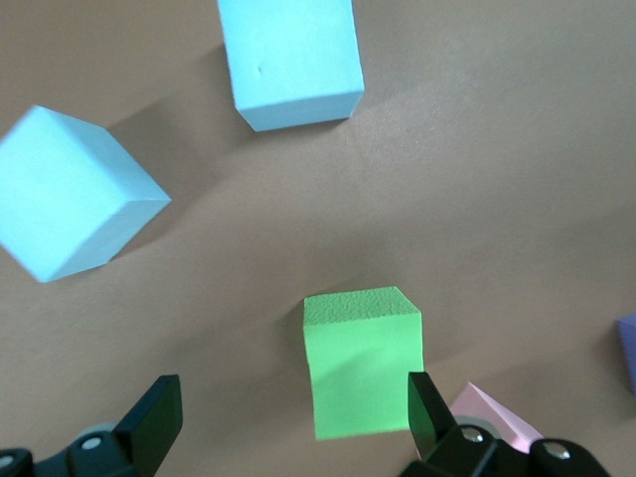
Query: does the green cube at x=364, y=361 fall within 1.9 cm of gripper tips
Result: Nope.
